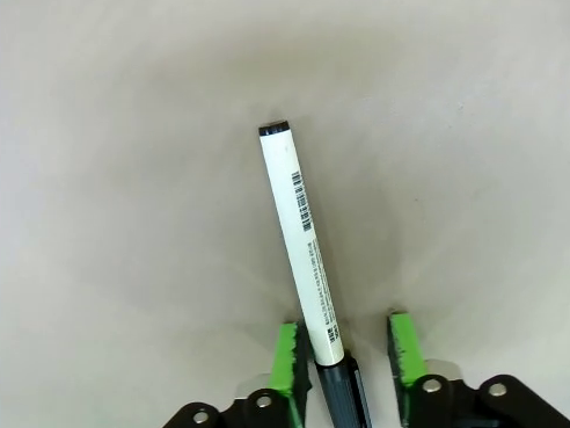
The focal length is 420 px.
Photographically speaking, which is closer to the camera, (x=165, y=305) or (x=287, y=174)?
(x=287, y=174)

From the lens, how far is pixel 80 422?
0.193 m

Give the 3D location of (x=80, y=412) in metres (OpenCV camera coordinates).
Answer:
(-0.111, 0.106, 0.190)

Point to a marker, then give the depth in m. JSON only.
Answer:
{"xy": [300, 234], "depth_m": 0.137}

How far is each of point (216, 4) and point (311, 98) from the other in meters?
0.043

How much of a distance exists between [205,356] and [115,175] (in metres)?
0.081

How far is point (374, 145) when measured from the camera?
13.0 cm

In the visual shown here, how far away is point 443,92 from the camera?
0.400 feet

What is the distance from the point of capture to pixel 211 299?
155 mm

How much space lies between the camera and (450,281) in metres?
0.143

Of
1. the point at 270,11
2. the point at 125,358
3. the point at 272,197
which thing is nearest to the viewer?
the point at 270,11

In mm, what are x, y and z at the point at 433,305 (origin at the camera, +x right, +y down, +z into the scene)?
(55, 34, 147)

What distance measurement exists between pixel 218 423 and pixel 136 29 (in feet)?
0.398

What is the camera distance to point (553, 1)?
0.348 feet

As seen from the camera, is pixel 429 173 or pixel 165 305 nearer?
pixel 429 173

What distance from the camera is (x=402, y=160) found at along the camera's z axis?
13.1cm

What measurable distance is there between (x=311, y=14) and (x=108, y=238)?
108 millimetres

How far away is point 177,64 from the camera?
12.8 centimetres
